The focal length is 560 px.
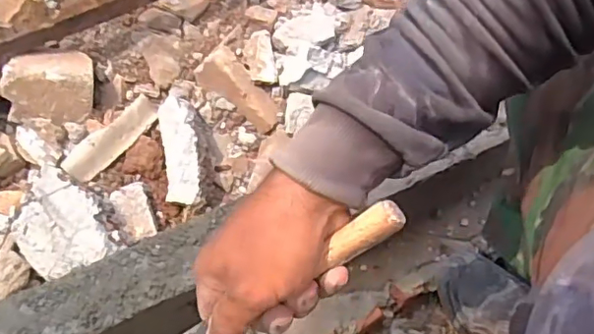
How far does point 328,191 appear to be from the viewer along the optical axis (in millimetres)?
336

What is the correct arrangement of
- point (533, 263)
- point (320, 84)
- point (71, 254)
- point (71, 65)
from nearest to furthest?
1. point (533, 263)
2. point (71, 254)
3. point (71, 65)
4. point (320, 84)

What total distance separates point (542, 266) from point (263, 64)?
23.22 inches

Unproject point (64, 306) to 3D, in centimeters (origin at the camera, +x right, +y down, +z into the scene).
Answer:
(-24.2, 14.5, 56.4)

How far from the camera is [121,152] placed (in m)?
0.90

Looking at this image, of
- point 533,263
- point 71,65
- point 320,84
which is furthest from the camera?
point 320,84

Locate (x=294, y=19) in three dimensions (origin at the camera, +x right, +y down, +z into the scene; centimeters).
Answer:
(-0.7, -26.9, 104.0)

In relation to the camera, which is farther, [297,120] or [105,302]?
[297,120]

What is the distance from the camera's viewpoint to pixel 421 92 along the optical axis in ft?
1.11

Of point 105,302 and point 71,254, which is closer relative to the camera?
point 105,302

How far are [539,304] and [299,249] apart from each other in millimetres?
175

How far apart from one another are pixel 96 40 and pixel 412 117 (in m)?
0.79

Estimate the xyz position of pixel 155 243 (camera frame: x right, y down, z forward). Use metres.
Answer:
(-0.158, 0.085, 0.618)

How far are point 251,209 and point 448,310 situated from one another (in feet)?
1.93

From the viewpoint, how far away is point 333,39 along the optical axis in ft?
3.36

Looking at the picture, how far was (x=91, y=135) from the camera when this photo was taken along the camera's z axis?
2.895ft

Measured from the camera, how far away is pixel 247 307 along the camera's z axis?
347mm

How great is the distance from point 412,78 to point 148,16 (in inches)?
30.77

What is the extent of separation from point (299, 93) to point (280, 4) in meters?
0.21

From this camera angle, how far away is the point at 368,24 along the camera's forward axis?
107.4 centimetres

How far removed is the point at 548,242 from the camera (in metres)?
0.52

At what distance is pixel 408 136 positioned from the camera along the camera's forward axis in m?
0.34
